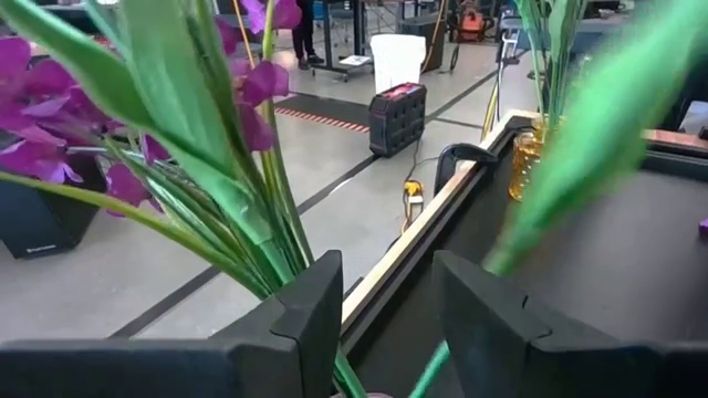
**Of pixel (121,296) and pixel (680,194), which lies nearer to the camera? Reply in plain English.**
Pixel (680,194) is closest.

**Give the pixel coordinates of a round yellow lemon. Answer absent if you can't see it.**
absent

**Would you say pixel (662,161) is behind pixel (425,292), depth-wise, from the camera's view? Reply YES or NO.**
YES

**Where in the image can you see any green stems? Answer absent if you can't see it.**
(277,221)

